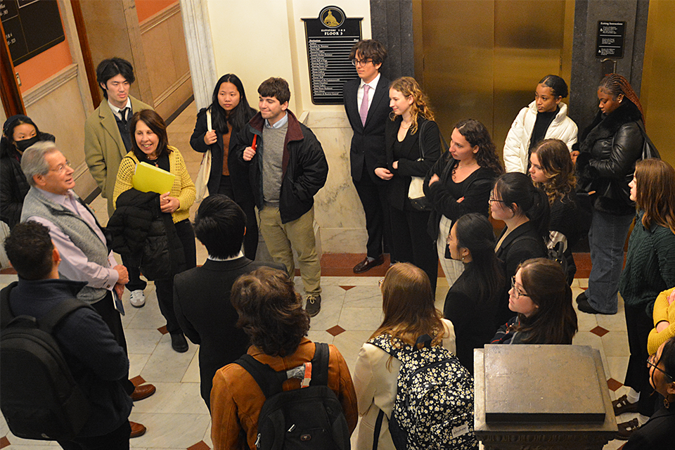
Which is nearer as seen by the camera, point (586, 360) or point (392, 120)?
point (586, 360)

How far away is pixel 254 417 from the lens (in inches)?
99.1

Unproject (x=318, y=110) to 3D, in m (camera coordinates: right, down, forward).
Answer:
(-0.18, -1.09, 5.96)

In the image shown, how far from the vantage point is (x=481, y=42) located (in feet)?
19.1

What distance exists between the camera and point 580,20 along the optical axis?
5.42 meters

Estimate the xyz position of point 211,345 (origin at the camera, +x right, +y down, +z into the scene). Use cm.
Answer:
(-66, 63, 328)

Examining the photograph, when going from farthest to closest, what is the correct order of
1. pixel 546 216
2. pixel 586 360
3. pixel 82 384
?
pixel 546 216 > pixel 82 384 > pixel 586 360

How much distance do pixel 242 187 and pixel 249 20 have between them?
151 centimetres

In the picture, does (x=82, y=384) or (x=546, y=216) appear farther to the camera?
(x=546, y=216)

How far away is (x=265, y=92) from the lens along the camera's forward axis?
15.9 ft

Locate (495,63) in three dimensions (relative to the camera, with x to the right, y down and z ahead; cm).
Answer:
(149, -152, 591)

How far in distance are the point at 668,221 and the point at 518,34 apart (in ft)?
9.29

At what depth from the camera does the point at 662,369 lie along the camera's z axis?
2.42 meters

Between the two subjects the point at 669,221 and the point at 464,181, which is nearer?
the point at 669,221

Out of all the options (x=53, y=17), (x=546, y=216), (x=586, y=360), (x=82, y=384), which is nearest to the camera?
(x=586, y=360)

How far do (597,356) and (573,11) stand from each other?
13.7 feet

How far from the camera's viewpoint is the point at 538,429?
196 cm

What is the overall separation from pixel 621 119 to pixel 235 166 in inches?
119

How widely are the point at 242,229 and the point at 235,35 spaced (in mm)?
3002

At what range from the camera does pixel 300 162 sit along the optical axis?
16.3 ft

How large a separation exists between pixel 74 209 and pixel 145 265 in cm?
82

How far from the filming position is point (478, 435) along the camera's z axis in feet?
6.59

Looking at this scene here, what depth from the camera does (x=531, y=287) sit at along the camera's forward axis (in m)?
2.89
